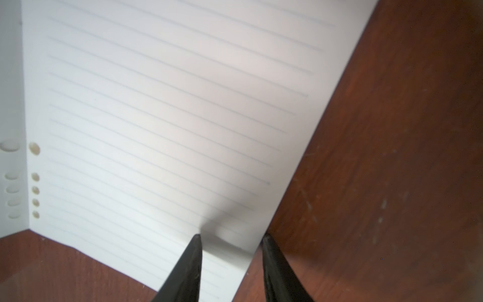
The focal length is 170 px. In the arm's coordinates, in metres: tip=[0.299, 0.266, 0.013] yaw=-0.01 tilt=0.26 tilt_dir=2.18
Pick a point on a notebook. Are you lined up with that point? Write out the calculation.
Notebook: at (165, 102)
Going straight down, the gripper lands at: (238, 241)
Error right in the image ≈ -0.036 m
Error up in the image ≈ 0.073 m
Image right, in the arm's axes = (cos(yaw), sin(yaw)) = (cos(-0.01), sin(-0.01)) = (1.000, -0.010)
Image up, in the arm's axes = (-sin(yaw), cos(yaw)) = (0.010, 1.000)
Move = error right * image right + error up * image up = -0.036 * (1.000, -0.010) + 0.073 * (0.010, 1.000) = (-0.035, 0.073) m
Goal = tip + move = (0.299, 0.266) + (-0.035, 0.073) = (0.264, 0.339) m
Length of the move = sqrt((-0.035)^2 + 0.073^2) = 0.081 m
Lined up (within 0.02 m)? 0.081 >= 0.02, so no
